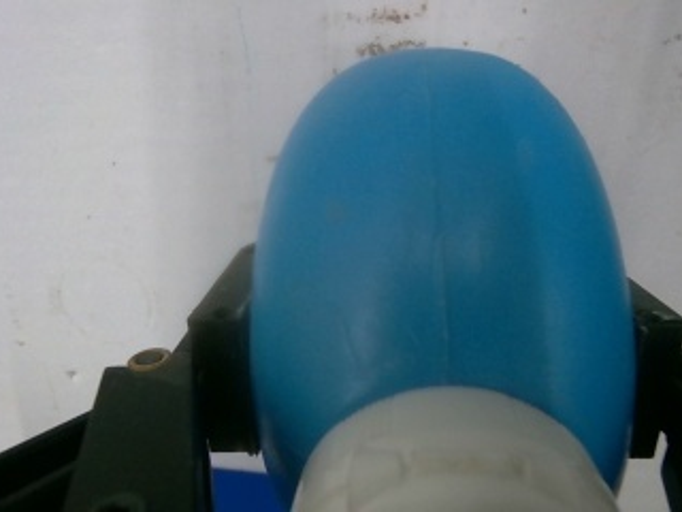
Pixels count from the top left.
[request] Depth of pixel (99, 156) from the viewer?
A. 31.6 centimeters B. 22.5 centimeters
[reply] B
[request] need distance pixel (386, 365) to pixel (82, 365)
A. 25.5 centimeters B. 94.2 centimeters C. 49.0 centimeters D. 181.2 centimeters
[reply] A
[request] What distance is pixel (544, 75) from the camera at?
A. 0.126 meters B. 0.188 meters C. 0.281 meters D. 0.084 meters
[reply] B
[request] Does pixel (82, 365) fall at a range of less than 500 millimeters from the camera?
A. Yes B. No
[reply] A
